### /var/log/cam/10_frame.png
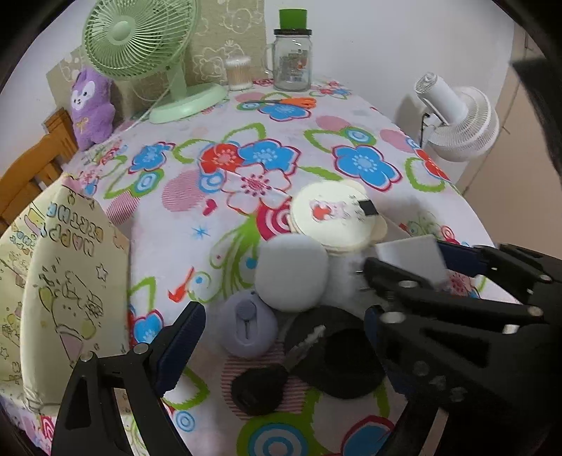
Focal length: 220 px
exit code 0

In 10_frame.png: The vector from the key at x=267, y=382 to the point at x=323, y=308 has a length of 60 millimetres.
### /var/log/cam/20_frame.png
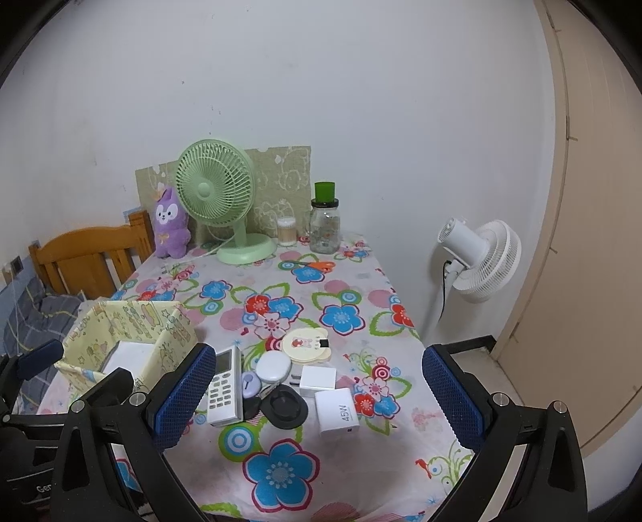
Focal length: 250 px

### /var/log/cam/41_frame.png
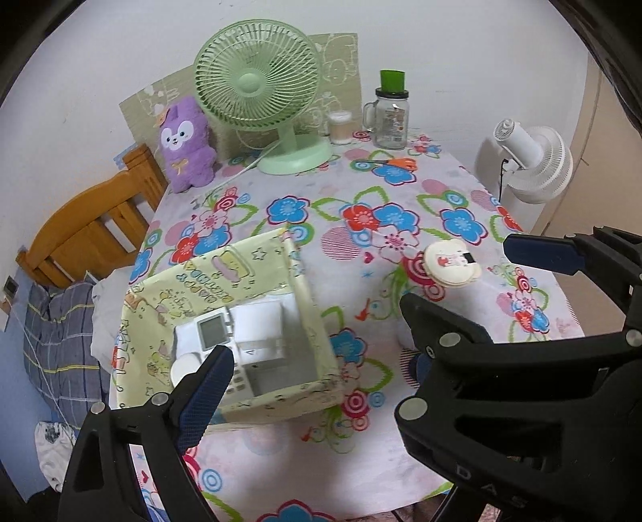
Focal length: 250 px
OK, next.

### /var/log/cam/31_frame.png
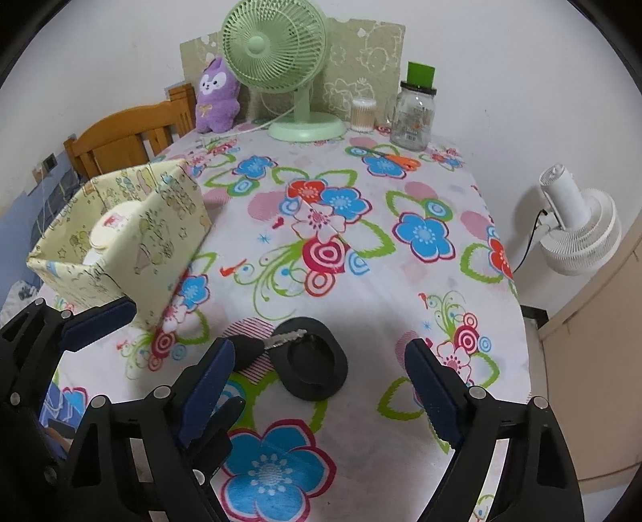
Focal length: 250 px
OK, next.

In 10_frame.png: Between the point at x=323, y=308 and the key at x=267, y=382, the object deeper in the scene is the point at x=323, y=308.
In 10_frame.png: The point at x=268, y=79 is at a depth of 415 millimetres.
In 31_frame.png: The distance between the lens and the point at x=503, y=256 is 258 millimetres.
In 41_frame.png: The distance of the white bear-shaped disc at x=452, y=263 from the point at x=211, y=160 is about 519 millimetres.
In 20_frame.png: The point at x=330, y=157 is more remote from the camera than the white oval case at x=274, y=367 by 343 millimetres.
